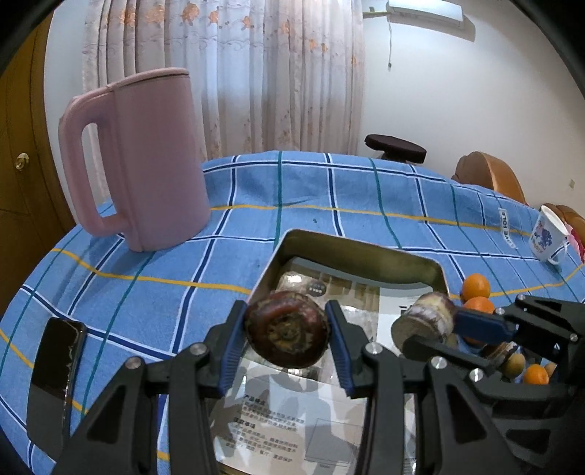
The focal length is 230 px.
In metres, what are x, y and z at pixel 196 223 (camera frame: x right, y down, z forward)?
(-0.116, -0.034, 0.271)

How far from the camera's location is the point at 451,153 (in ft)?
5.67

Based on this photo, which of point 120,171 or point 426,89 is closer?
point 120,171

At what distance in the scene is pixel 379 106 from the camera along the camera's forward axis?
189.9cm

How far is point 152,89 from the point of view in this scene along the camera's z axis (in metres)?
0.15

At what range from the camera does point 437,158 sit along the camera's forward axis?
1857 mm

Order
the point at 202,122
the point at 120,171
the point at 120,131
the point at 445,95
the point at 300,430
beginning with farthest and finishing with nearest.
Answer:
the point at 445,95, the point at 202,122, the point at 120,171, the point at 120,131, the point at 300,430

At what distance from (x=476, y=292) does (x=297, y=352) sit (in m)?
0.21

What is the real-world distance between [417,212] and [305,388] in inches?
12.15

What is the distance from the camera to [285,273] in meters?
0.21

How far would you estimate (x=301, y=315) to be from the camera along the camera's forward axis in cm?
9.7

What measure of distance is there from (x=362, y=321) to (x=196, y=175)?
0.814 feet

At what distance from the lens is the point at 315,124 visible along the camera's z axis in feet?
4.86

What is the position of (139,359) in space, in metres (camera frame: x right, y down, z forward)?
(-0.055, 0.041, 0.063)

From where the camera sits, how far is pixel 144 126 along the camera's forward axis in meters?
0.17

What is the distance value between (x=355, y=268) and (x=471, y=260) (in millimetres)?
199

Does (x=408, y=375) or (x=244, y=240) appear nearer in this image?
(x=408, y=375)
